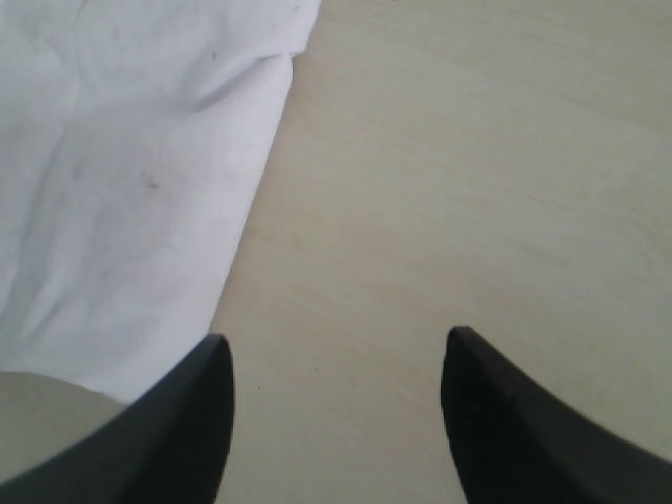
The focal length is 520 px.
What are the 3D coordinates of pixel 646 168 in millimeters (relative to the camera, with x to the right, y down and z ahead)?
(125, -25, 209)

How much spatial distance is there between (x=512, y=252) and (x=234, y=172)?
0.473 ft

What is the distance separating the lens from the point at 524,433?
0.254 feet

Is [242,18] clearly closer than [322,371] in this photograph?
No

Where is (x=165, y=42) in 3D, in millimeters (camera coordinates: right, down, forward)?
(-97, -108, 298)

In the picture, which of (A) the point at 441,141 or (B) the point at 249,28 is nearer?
(A) the point at 441,141

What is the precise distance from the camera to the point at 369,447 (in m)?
0.234

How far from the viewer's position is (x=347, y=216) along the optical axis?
25.0 centimetres

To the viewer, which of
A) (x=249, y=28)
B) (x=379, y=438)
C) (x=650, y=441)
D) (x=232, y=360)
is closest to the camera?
(x=232, y=360)

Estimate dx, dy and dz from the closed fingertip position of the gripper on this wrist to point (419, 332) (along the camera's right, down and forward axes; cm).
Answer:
(3.6, 1.2, 11.2)

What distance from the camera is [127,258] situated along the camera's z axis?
29.0 cm

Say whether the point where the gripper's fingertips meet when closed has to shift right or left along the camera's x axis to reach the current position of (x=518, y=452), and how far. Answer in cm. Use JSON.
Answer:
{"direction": "right", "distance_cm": 2.3}

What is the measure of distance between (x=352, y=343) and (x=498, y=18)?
0.534 feet

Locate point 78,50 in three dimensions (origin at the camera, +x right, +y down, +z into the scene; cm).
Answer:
(-15.7, -11.0, 32.0)

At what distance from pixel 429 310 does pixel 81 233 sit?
0.206 m

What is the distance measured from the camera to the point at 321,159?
0.844ft

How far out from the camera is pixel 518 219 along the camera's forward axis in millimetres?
223

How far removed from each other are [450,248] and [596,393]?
0.080 metres

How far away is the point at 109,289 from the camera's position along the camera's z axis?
0.292m

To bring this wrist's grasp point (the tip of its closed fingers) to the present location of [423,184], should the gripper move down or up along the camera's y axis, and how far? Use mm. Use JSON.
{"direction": "up", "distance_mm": 55}

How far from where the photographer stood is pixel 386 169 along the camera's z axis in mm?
245

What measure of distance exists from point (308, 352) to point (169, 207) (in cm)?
11.1

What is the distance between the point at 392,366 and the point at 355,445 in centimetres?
4.0

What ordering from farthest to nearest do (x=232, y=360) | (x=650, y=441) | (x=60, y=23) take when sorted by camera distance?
(x=60, y=23), (x=650, y=441), (x=232, y=360)

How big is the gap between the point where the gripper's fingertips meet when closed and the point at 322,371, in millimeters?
129

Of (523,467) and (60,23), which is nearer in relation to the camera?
(523,467)

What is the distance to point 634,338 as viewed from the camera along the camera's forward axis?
0.204 m
